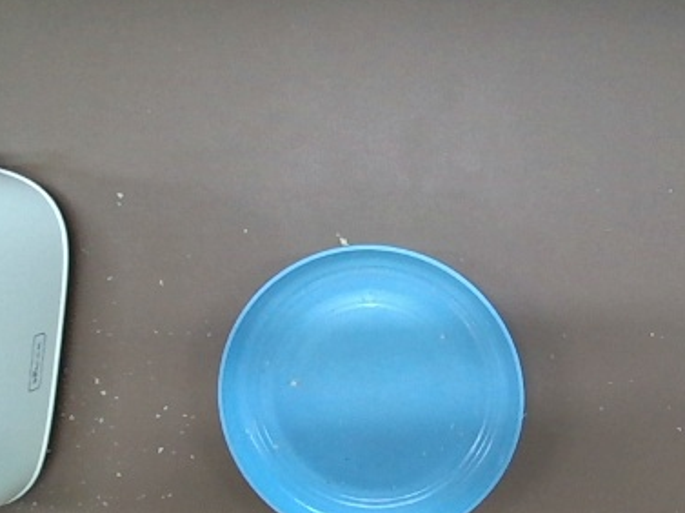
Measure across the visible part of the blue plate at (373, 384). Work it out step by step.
True size ≈ 19.7 cm
Edge pixels: (218, 395), (522, 395)
Size in the image = 522 − 218 = 304 px
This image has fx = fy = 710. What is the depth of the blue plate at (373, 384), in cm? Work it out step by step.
Depth = focal length × true size / size in the image = 710 × 19.7 / 304 = 46.0 cm
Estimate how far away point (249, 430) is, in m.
0.47
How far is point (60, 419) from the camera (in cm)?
49.4
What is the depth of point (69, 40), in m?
0.47
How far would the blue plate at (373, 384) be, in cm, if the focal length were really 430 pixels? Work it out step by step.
Depth = focal length × true size / size in the image = 430 × 19.7 / 304 = 27.9 cm
